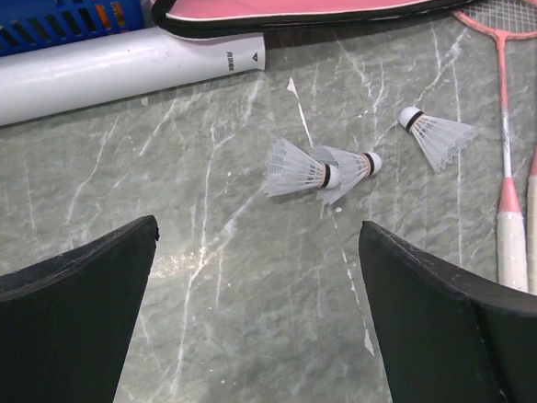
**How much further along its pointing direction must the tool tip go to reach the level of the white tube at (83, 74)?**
Approximately 23.3 cm

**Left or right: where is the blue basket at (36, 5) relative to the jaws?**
Left

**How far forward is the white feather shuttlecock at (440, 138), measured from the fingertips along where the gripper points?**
Approximately 20.3 cm

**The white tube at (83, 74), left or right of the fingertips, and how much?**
Left: 18.8 cm

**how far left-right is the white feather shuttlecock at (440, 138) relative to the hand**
Right: 18.5 cm

